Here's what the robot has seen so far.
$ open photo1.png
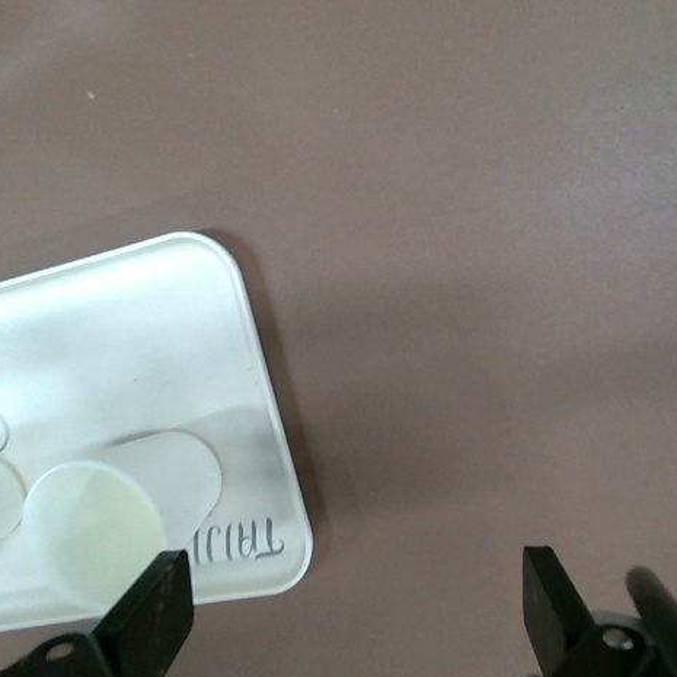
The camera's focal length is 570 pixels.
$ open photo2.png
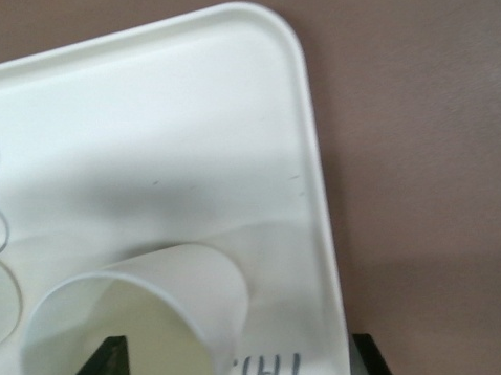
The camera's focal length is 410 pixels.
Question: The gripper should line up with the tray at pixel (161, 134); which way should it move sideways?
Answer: Left.

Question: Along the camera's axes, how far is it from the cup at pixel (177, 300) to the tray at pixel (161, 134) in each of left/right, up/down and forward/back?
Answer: Left: 2.4 cm, then up: 6.7 cm, then forward: 7.3 cm.

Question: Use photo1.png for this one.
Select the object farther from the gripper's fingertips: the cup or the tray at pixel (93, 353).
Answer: The tray.

